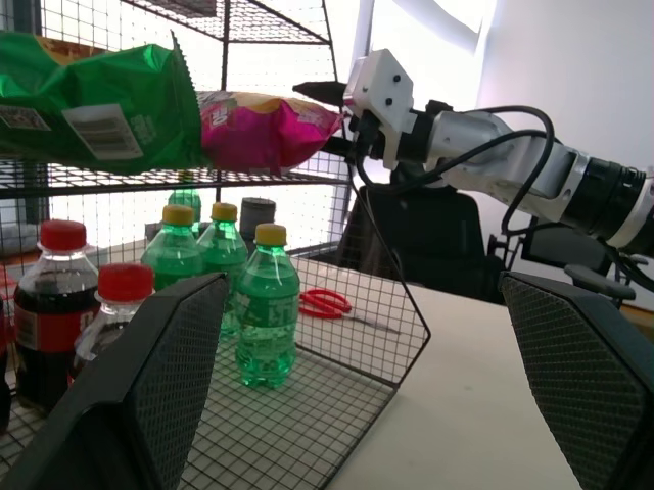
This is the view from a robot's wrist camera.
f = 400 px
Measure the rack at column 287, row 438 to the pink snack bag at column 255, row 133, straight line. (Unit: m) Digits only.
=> 0.245
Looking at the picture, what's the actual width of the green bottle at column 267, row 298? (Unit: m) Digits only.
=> 0.059
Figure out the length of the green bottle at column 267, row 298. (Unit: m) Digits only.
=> 0.158
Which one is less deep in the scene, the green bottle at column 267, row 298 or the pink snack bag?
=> pink snack bag
